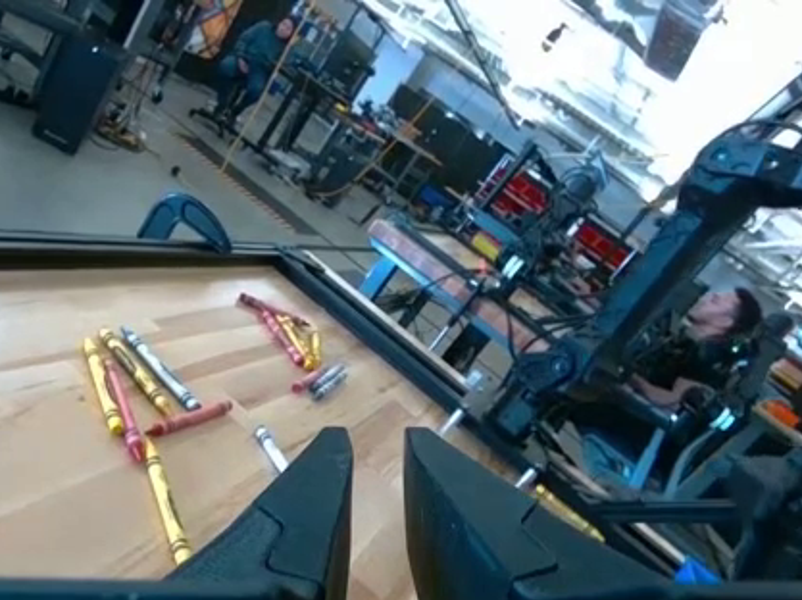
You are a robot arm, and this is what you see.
For alignment with the grey crayon at pixel (135, 343), the direction of travel is left.
In this image, the depth of the yellow crayon at pixel (87, 343) is roughly 42.6 cm.
In this image, the depth of the grey crayon at pixel (135, 343) is roughly 45.8 cm.
Relative to the gripper, the yellow crayon at pixel (87, 343) is on the left.
